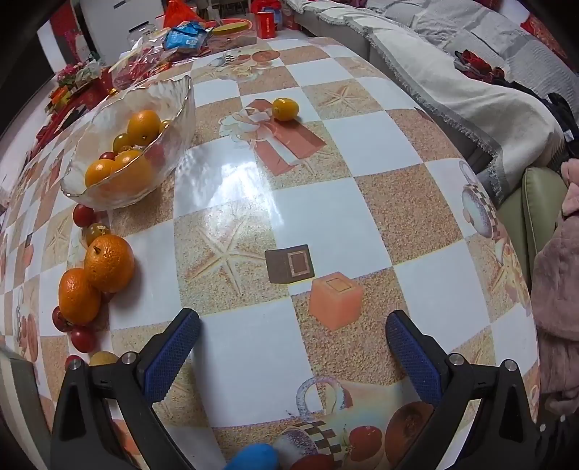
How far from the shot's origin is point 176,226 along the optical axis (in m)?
0.131

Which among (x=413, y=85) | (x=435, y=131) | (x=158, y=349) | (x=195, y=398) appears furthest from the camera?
(x=413, y=85)

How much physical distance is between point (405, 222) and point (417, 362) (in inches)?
3.44

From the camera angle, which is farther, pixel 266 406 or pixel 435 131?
pixel 435 131

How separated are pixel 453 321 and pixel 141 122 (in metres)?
0.270

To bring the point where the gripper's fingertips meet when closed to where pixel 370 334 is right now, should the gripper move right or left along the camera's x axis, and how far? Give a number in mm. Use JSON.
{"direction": "right", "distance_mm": 42}

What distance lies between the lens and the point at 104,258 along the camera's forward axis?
0.309ft

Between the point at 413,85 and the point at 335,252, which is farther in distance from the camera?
the point at 413,85

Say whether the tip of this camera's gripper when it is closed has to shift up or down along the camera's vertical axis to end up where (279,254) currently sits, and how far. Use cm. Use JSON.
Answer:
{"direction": "up", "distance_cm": 3.0}

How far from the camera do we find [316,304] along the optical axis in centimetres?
11.4

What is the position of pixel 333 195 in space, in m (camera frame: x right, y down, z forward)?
(0.026, -0.032, 0.138)

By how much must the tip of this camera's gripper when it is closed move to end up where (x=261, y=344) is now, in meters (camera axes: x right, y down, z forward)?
(-0.015, 0.016, -0.024)

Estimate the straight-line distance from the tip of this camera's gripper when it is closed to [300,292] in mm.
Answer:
18

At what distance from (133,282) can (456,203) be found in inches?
9.01

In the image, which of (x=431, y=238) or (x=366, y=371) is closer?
(x=366, y=371)

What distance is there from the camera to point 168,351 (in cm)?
7.3

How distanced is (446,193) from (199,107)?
23.6 centimetres

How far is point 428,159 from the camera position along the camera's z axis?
0.143 m

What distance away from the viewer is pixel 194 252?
0.125 metres

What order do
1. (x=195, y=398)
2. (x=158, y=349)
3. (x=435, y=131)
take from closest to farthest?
(x=158, y=349) → (x=195, y=398) → (x=435, y=131)

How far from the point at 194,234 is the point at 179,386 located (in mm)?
93

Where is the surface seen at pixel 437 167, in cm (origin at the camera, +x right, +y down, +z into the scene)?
(11.4, -6.2, 14.0)

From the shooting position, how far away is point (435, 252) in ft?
0.392

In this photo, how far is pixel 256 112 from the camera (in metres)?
0.172

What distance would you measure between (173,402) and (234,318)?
66 millimetres

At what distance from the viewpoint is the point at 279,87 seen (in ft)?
0.625

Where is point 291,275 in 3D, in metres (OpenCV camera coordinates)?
(0.000, 0.015, 0.120)
